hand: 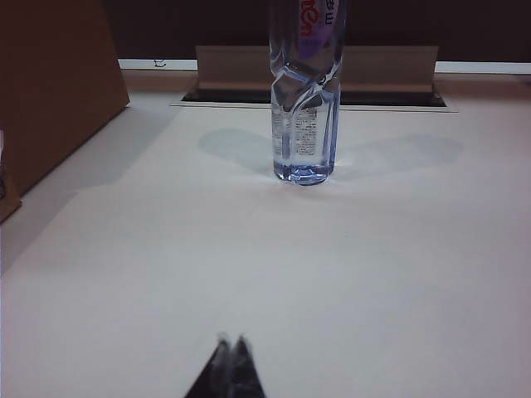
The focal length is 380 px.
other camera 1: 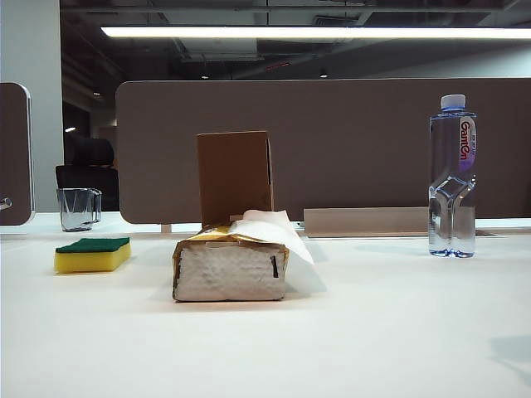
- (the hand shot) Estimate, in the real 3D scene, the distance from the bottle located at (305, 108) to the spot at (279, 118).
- 0.028 metres
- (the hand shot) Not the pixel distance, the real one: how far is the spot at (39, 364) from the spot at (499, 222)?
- 0.346 metres
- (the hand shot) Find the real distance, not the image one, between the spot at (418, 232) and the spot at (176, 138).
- 0.298 metres
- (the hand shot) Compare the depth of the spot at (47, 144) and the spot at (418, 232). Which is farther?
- The spot at (47, 144)
